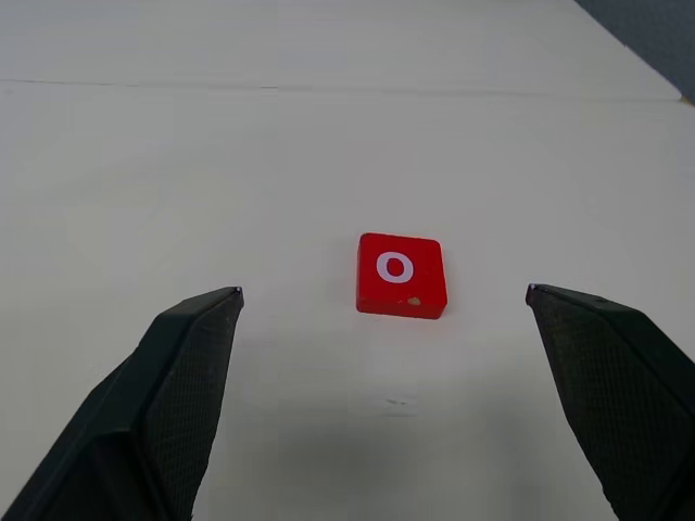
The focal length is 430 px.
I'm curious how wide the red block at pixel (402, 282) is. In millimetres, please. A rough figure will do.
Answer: 34 millimeters.
